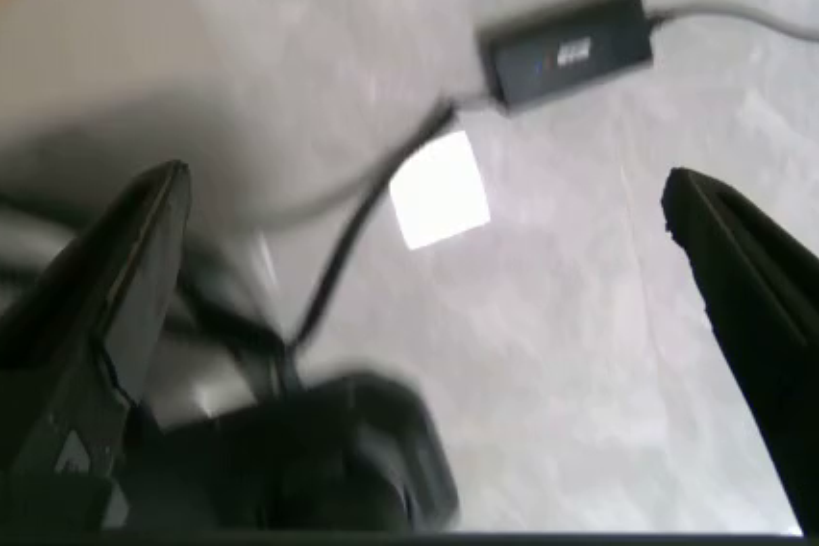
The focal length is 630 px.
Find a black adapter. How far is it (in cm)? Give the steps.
Pixel: (562, 52)
Opposite edges: (489, 76), (649, 19)
Size in the image = sqrt((649 - 489)^2 + (76 - 19)^2) = 170 px
Real size ≈ 20.8 cm
Depth = focal length * real size / size in the image = 630 * 20.8 / 170 = 77.1 cm
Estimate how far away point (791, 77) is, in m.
0.839
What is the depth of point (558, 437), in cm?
96.1
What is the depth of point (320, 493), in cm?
35.9
